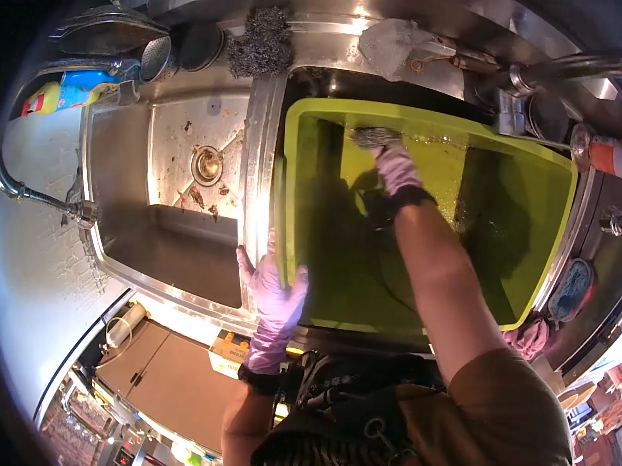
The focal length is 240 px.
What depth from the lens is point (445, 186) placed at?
1.647 ft

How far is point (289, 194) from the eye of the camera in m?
0.299

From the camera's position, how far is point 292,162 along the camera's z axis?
28.0 centimetres

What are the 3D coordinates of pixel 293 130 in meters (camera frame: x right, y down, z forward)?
(-0.024, -0.120, 0.264)

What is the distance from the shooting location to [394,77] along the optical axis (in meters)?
0.228

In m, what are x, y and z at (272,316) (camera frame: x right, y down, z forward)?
(-0.059, 0.121, 0.335)

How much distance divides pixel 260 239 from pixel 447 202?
44.1 centimetres

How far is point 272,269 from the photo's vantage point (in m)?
0.322

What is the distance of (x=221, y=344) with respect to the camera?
4.515 feet

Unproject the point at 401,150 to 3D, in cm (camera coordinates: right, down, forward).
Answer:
(15.3, -14.7, 37.8)

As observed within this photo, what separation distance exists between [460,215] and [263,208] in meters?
0.475

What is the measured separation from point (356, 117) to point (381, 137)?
97mm

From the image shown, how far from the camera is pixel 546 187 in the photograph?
0.270 m

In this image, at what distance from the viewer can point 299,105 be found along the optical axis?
248mm

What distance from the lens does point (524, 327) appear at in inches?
11.91
